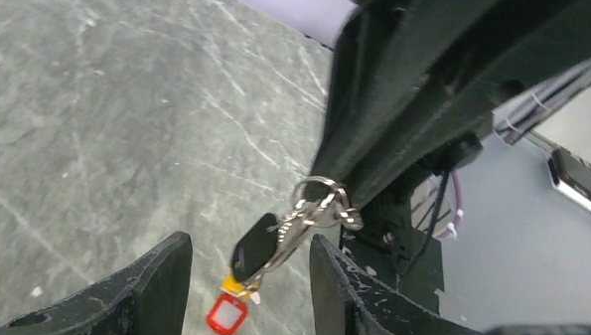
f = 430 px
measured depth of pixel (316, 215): 17.3 centimeters
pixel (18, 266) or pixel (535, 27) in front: Pixel (535, 27)
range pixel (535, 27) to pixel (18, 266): 31.1 centimeters
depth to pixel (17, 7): 41.2 centimeters
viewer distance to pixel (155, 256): 11.2 centimeters
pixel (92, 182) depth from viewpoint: 33.6 centimeters
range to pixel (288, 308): 35.2 centimeters
